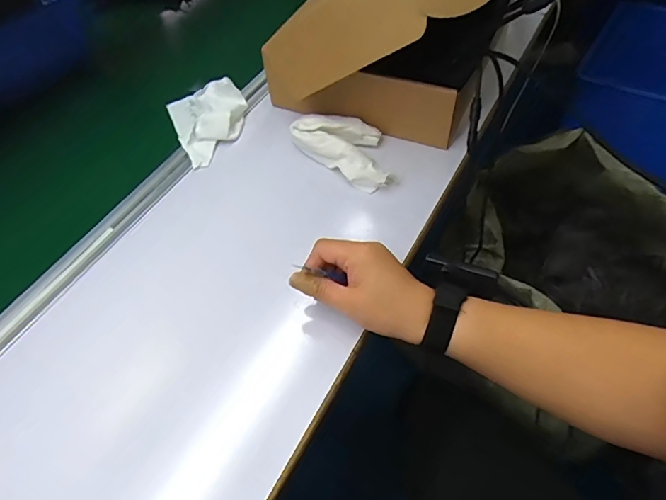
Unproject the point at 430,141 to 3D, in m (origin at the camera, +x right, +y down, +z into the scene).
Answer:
(0.122, -0.136, 0.580)

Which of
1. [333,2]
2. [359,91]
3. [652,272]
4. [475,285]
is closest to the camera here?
[475,285]

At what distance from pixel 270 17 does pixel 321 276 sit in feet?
2.70

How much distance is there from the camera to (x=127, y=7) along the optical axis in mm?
870

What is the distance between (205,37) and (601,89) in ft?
3.27

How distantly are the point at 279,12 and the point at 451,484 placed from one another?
0.97 meters

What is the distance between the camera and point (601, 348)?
35.1 centimetres

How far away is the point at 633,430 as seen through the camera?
1.129ft

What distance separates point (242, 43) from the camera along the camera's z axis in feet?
3.32

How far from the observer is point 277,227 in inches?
28.09

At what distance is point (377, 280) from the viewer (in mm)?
397

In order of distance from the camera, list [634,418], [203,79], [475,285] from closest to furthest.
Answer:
1. [634,418]
2. [475,285]
3. [203,79]

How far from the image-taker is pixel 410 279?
0.41 m

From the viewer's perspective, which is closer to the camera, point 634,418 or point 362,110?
point 634,418

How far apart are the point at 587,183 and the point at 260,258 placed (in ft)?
1.97

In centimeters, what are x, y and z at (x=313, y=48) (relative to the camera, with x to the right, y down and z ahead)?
(-2.3, -24.0, 55.2)

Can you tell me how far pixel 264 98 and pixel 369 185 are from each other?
21.9 cm

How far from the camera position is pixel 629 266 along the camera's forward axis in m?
0.78

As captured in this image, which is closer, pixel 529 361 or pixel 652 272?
pixel 529 361

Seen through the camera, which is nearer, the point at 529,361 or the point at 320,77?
the point at 529,361

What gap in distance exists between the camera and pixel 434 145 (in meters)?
0.58

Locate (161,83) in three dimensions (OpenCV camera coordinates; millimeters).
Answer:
(-364, -352, 983)

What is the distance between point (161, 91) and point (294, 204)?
50.9 cm
